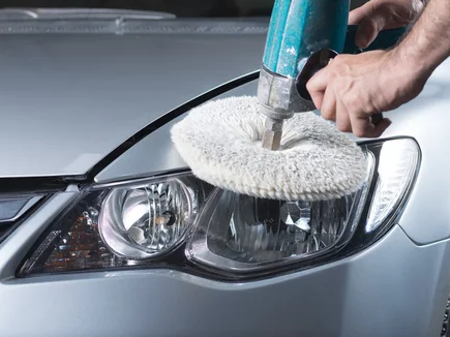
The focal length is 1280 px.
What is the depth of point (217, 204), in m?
1.529
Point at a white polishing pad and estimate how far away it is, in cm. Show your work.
Location: (266, 169)
Endpoints: (171, 131), (365, 173)
Apparent size = sqrt((365 - 171)**2 + (173 - 131)**2) = 198 px
Real size ~ 22.5 cm
Depth = focal length * real size / apparent size = 1280 * 22.5 / 198 = 145.5 cm
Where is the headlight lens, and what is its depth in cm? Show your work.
Location: (220, 222)
Endpoints: (34, 247), (403, 201)
Apparent size = sqrt((403 - 34)**2 + (247 - 201)**2) = 372 px
Real size ~ 44.3 cm
Depth = focal length * real size / apparent size = 1280 * 44.3 / 372 = 152.4 cm
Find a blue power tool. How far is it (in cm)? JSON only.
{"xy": [305, 39], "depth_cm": 139.0}
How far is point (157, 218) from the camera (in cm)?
152.8
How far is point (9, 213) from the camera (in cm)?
150.3
